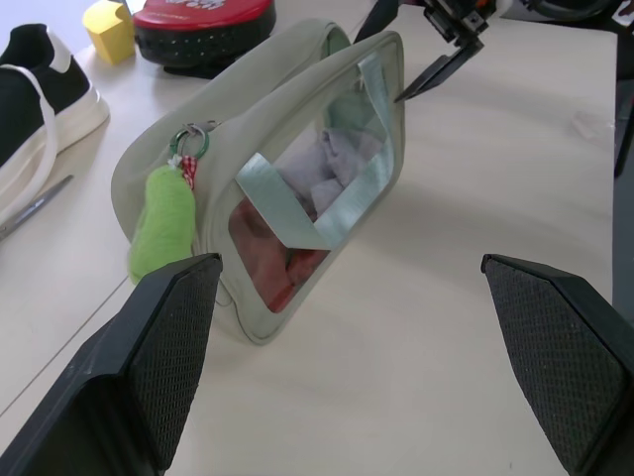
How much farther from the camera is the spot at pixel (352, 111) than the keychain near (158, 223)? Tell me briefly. Roughly 0.135m.
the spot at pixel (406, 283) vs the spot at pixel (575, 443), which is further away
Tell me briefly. The spot at pixel (406, 283) is deeper.
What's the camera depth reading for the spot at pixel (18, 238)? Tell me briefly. The camera is 0.379m from the spot at pixel (18, 238).
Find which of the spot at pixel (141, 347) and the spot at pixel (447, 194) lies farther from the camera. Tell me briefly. the spot at pixel (447, 194)
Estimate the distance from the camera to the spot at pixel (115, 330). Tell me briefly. Its depth is about 0.064m.
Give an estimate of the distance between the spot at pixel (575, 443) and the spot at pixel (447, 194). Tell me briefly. That's roughly 0.332m.
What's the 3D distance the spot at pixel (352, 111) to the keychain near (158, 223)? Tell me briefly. About 0.197m, straight-line.
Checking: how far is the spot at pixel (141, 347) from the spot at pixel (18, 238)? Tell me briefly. I get 0.414m.
